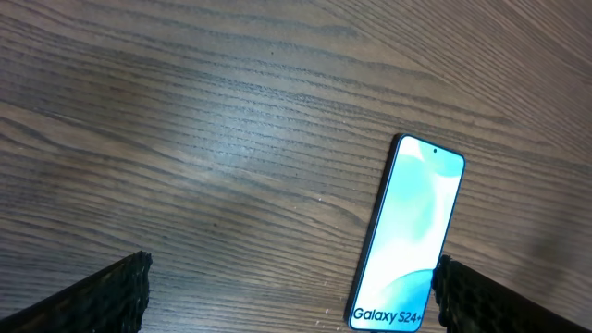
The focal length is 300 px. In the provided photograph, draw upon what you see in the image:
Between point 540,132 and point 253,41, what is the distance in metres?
0.307

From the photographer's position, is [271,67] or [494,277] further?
[494,277]

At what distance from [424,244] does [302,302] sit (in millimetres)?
110

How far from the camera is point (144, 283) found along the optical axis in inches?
3.72

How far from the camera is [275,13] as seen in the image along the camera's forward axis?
19.1 cm

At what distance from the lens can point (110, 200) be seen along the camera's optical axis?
166 mm

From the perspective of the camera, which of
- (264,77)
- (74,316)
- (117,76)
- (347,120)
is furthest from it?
(347,120)

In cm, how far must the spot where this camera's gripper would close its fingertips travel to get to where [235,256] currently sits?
11.1

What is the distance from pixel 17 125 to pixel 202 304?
14.1cm

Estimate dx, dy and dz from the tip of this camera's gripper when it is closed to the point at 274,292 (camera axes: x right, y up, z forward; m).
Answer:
(-0.015, -0.054, 0.114)

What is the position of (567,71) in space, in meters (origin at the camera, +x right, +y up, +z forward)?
(0.287, 0.102, 0.315)

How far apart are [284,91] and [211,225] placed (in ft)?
0.322

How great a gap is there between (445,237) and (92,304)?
256mm

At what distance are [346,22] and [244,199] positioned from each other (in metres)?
0.141

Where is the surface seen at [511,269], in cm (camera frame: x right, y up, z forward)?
(22.4, -10.6, 31.0)

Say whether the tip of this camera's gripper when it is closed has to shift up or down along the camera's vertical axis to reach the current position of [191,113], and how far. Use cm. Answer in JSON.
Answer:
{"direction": "up", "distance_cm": 6.6}

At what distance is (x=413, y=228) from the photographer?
0.793 ft

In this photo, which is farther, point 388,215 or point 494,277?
point 494,277

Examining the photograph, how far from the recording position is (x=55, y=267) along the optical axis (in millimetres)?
159

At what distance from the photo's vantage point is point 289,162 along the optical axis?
20.4 centimetres

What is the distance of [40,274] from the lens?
15.7 cm

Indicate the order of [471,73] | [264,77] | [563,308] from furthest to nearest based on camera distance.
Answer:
[563,308], [471,73], [264,77]

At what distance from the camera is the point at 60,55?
0.151m

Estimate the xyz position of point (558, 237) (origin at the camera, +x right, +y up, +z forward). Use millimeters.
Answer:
(297, -79, 337)

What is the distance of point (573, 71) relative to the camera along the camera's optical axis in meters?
0.319

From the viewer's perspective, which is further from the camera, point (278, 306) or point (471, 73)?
point (471, 73)

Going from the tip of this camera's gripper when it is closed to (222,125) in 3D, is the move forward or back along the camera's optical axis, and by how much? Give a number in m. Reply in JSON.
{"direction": "forward", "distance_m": 0.089}
